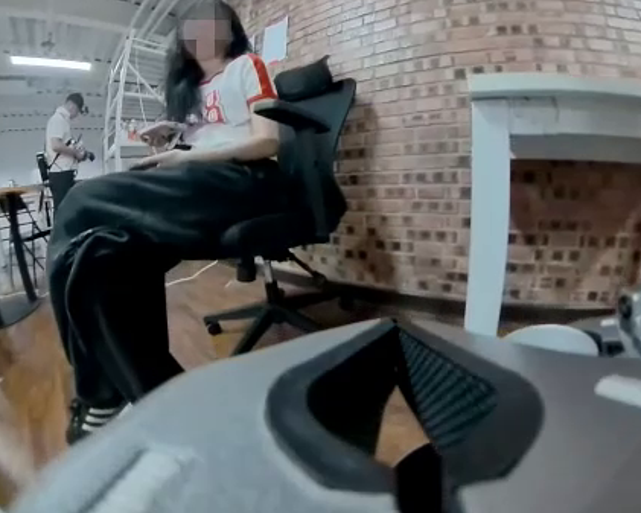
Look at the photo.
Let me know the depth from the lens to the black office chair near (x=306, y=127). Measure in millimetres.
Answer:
Maybe 528 millimetres.
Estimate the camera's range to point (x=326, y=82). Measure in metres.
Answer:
It's 0.769 metres away.
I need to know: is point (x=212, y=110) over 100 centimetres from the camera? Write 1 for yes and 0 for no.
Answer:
0
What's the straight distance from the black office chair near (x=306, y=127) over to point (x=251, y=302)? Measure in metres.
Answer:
~0.947 metres
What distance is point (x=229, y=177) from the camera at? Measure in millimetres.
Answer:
About 498 millimetres from the camera.
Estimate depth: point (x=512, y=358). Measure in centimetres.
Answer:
Depth: 6.2 centimetres.
